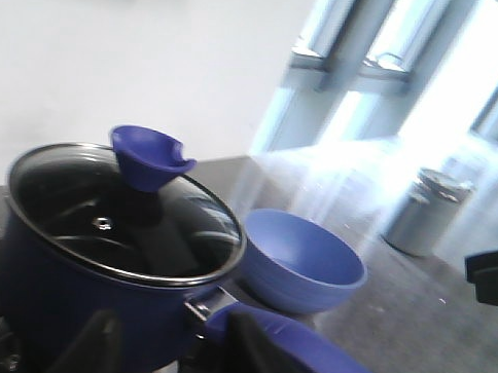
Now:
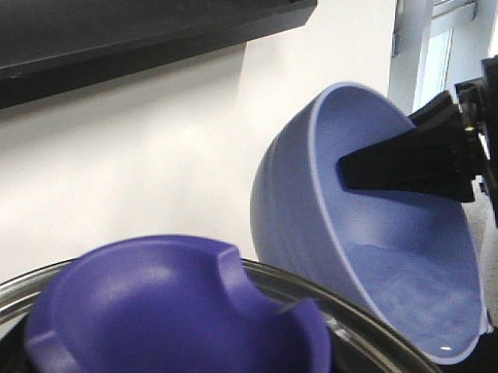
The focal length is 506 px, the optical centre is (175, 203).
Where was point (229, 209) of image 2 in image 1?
[92, 104]
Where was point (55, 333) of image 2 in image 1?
moved
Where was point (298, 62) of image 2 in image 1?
[201, 9]
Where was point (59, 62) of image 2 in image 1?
out of view
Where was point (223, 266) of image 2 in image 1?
moved
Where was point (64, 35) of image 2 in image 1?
out of view
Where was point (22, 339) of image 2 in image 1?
on the gripper
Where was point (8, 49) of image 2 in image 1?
out of view
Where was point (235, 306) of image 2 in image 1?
moved
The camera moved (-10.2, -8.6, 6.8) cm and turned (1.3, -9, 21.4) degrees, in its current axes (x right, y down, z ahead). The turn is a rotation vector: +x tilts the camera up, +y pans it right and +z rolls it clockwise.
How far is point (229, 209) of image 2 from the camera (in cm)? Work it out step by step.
Match in image 1: (92, 104)
Lens distortion: small
With the camera's turn undone = (92, 104) rotated by (-1.3, 9, -21.4) degrees = (143, 139)
Disparity in x = 143 − 229 = -86 px
Pixels from centre = 143 − 175 = -32 px
Depth = (focal length × move right − pixels from centre × move ahead) / disparity = (506 × (-10.2) − (-32) × 6.8) / (-86) = (-5161.2 − (-217.6)) / (-86) = -4943.6 / (-86) = 57.5 cm
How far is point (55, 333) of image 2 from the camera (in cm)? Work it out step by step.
Match in image 1: it moved, so can't triangulate
Depth ≈ 9.9 cm
